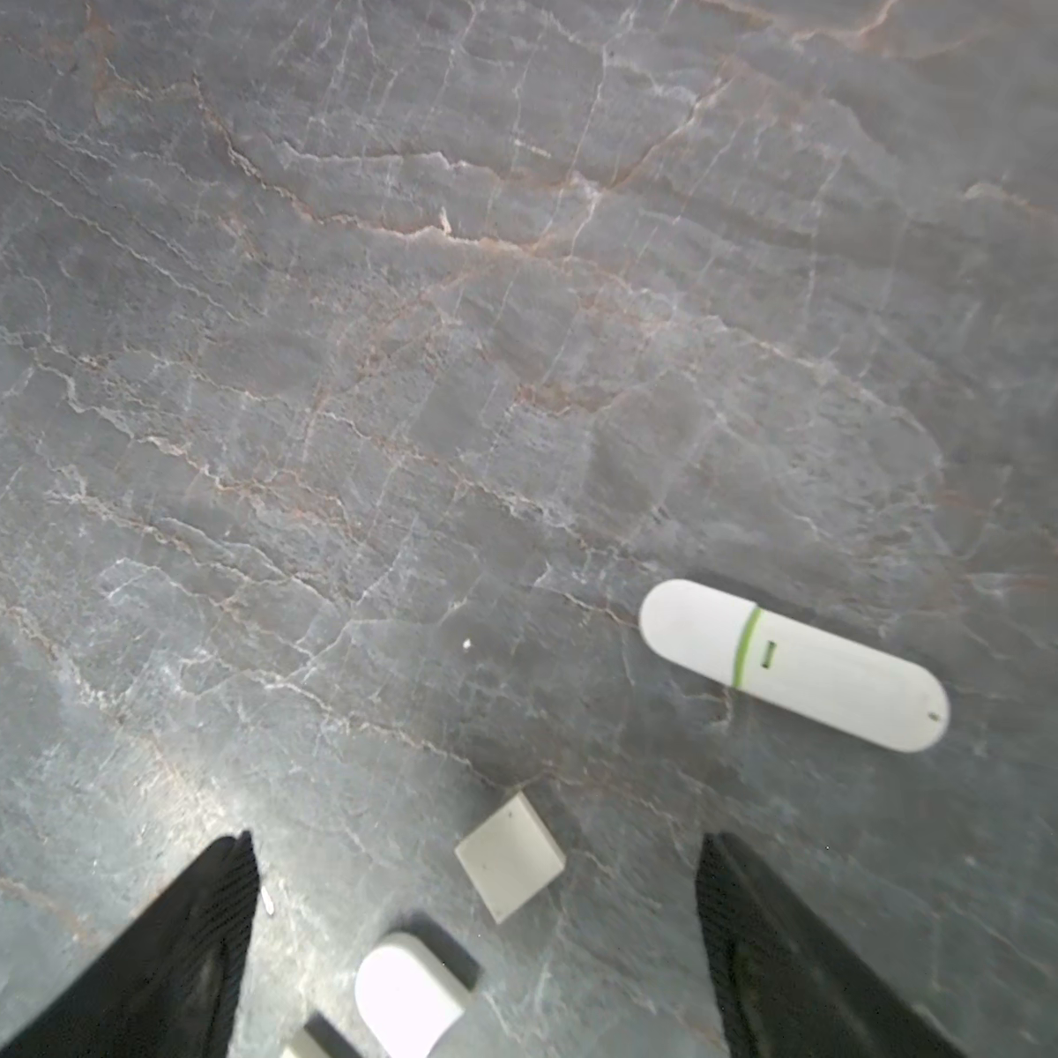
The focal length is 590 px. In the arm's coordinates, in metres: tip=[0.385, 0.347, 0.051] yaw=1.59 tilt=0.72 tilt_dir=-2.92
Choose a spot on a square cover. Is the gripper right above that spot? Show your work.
Square cover: pixel (510, 857)
Where the gripper would land: (507, 821)
Error right in the picture ≈ 0.001 m
Error up in the picture ≈ -0.007 m
Picture right, in the arm's axes = (cos(yaw), sin(yaw)) = (cos(1.59), sin(1.59)) = (-0.019, 1.000)
Picture up, in the arm's axes = (-sin(yaw), cos(yaw)) = (-1.000, -0.019)
Move = error right × picture right + error up × picture up = 0.001 × (-0.019, 1.000) + (-0.007) × (-1.000, -0.019) = (0.007, 0.001) m
Target = tip + move = (0.385, 0.347) + (0.007, 0.001) = (0.392, 0.348) m
Distance to move = √(0.007² + 0.001²) = 0.007 m
Lined up (within 0.02 m)? 0.007 < 0.02, so yes
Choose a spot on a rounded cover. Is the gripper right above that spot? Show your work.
Rounded cover: pixel (408, 998)
Where the gripper would land: (507, 821)
Error right in the picture ≈ -0.021 m
Error up in the picture ≈ -0.033 m
Picture right, in the arm's axes = (cos(yaw), sin(yaw)) = (cos(1.59), sin(1.59)) = (-0.019, 1.000)
Picture up, in the arm's axes = (-sin(yaw), cos(yaw)) = (-1.000, -0.019)
Move = error right × picture right + error up × picture up = -0.021 × (-0.019, 1.000) + (-0.033) × (-1.000, -0.019) = (0.033, -0.020) m
Target = tip + move = (0.385, 0.347) + (0.033, -0.020) = (0.418, 0.327) m
Distance to move = √(0.033² + (-0.020)²) = 0.039 m
Lined up (within 0.02 m)? 0.039 ≥ 0.02, so no
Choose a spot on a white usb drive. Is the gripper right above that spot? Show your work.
White usb drive: pixel (792, 663)
Where the gripper would land: (507, 821)
Error right in the picture ≈ 0.060 m
Error up in the picture ≈ 0.030 m
Picture right, in the arm's axes = (cos(yaw), sin(yaw)) = (cos(1.59), sin(1.59)) = (-0.019, 1.000)
Picture up, in the arm's axes = (-sin(yaw), cos(yaw)) = (-1.000, -0.019)
Move = error right × picture right + error up × picture up = 0.060 × (-0.019, 1.000) + 0.030 × (-1.000, -0.019) = (-0.031, 0.059) m
Target = tip + move = (0.385, 0.347) + (-0.031, 0.059) = (0.354, 0.406) m
Distance to move = √((-0.031)² + 0.059²) = 0.067 m
Lined up (within 0.02 m)? 0.067 ≥ 0.02, so no
